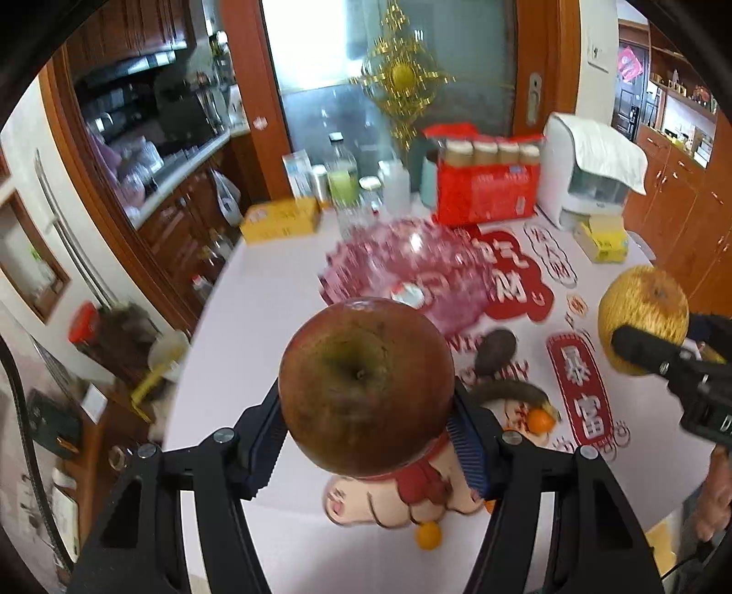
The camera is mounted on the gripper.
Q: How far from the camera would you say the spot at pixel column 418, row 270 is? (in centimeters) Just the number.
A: 52.1
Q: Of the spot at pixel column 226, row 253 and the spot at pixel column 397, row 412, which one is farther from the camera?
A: spot at pixel column 226, row 253
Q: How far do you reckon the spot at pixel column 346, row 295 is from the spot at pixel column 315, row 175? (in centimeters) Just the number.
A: 35.5
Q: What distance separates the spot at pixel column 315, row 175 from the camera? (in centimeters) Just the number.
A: 61.9
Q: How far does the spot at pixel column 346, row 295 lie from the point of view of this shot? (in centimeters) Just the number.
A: 45.3
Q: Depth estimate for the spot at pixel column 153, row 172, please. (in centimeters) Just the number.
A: 102.6
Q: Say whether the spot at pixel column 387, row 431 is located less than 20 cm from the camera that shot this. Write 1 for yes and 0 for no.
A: 1
